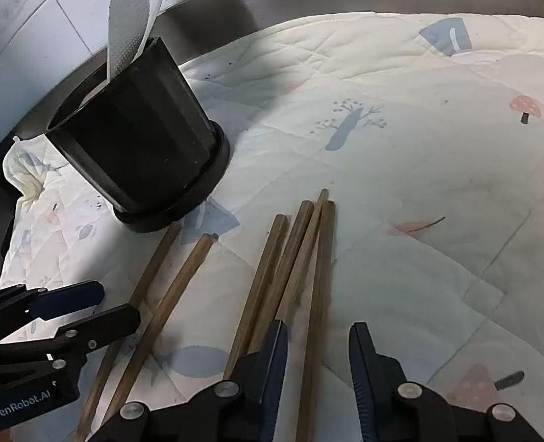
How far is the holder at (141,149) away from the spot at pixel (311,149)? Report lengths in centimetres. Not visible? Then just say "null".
11.4 cm
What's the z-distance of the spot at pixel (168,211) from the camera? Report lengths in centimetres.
Depth: 21.6 cm.
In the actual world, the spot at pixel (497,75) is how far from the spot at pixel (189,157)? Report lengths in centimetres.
Best guess: 25.0 cm.
